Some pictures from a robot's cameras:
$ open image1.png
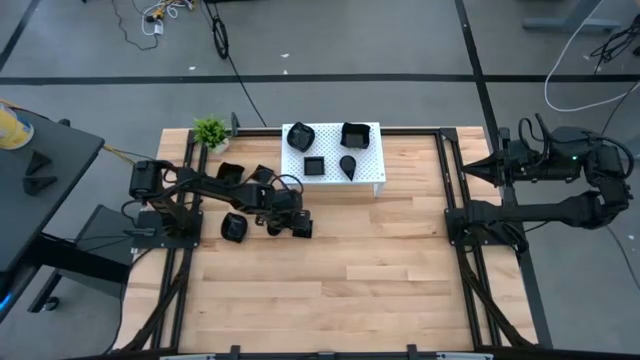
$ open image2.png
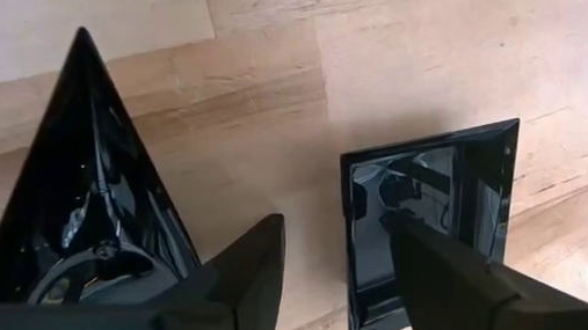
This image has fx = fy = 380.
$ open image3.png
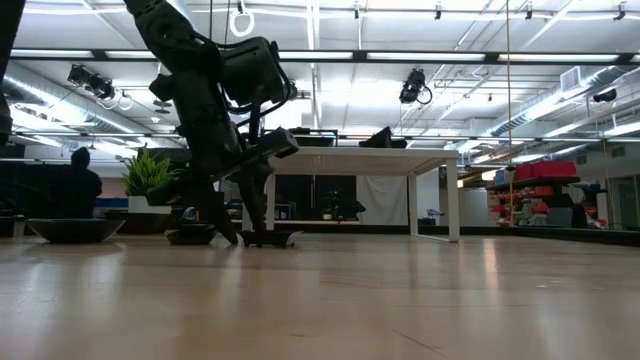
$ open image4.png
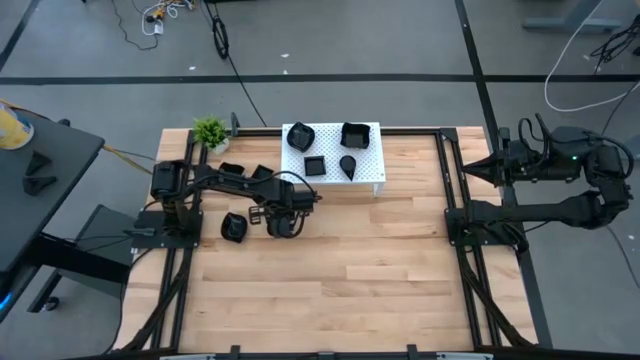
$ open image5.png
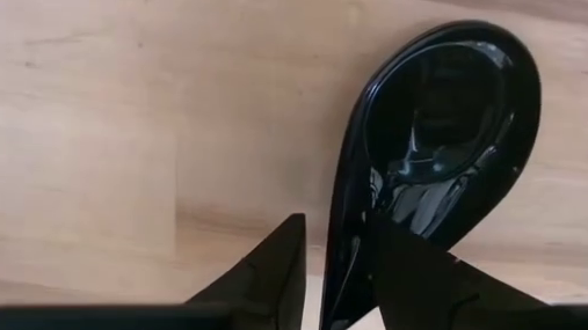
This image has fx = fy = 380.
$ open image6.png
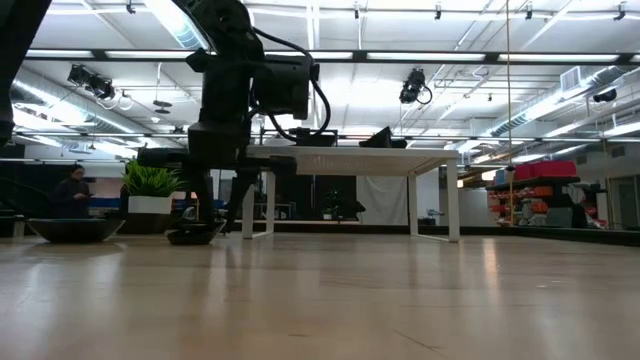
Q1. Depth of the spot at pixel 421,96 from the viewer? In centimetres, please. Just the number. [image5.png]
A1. 9

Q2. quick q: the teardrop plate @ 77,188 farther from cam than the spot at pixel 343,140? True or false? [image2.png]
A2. False.

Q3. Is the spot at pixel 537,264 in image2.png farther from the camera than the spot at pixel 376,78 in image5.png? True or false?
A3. True.

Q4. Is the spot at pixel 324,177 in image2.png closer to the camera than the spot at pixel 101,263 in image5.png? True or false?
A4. True.

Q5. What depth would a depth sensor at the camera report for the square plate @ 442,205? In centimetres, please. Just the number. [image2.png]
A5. 11

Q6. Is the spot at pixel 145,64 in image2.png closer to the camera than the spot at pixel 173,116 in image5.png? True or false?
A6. True.

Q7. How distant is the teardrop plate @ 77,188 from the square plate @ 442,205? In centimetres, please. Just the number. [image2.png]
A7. 9

